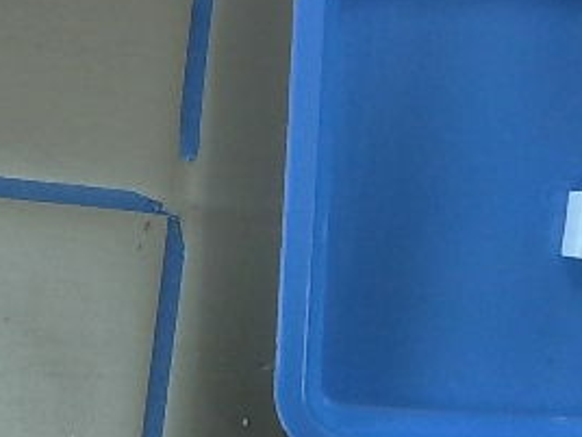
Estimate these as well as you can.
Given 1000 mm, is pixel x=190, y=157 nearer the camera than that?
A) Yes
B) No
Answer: A
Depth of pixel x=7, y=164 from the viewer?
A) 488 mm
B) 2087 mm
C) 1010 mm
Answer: A
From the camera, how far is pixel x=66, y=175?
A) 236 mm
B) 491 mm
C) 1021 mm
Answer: B
